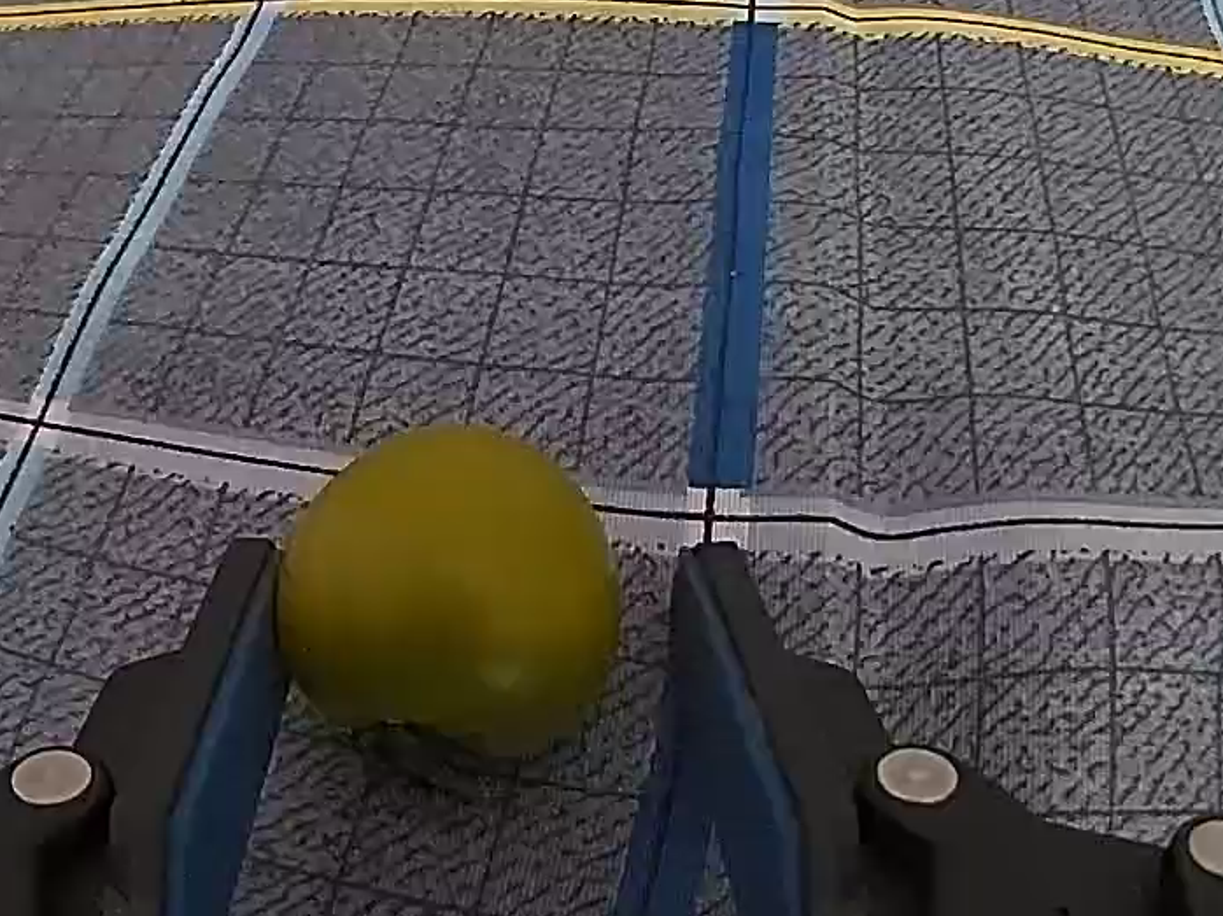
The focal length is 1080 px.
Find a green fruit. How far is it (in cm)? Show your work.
Pixel: (451, 587)
Edge pixels: (278, 578), (619, 599)
Apparent span = sqrt((619 - 278)^2 + (599 - 578)^2) = 342 px
Actual span ≈ 3.5 cm
Distance = focal length * actual span / apparent span = 1080 * 3.5 / 342 = 11.1 cm
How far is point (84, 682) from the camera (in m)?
0.131
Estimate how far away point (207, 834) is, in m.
0.077
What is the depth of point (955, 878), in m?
0.063
